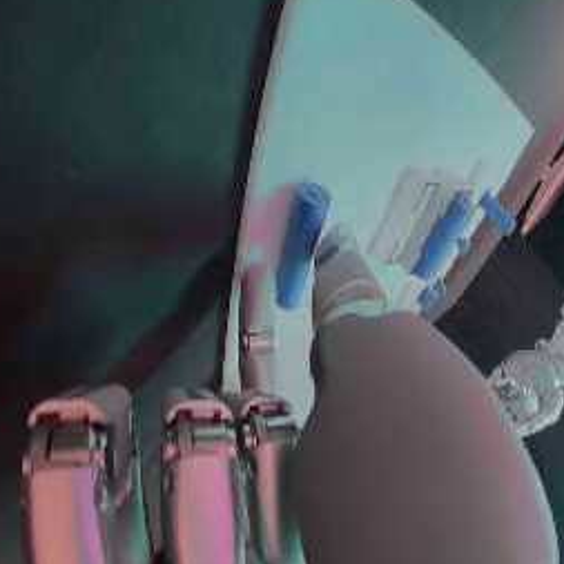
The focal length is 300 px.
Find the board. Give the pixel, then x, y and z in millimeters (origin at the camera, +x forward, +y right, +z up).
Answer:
[389, 74], at (119, 44, 75)

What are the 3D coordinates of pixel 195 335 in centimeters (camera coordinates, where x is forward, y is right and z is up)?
(14.1, -4.2, -2.0)

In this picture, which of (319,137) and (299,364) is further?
(299,364)

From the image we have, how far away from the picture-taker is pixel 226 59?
0.08 metres

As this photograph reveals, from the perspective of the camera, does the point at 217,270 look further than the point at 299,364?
No

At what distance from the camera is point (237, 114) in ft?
0.31

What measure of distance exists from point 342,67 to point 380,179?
68 millimetres

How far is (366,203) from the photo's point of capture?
0.545 feet

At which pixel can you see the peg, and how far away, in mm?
(302,241), 124 mm

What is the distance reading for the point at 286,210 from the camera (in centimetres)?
13.1

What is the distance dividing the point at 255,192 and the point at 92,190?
58 mm

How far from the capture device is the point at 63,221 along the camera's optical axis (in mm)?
74

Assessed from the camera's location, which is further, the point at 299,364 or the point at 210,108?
the point at 299,364

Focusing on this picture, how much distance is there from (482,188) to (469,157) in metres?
0.08

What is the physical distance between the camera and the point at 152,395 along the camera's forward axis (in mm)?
143

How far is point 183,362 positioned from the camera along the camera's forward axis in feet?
0.48

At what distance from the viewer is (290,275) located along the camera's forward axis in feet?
0.44

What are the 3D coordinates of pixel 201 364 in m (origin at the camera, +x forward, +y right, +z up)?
(0.158, -0.044, -0.035)

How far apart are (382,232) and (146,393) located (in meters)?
0.17
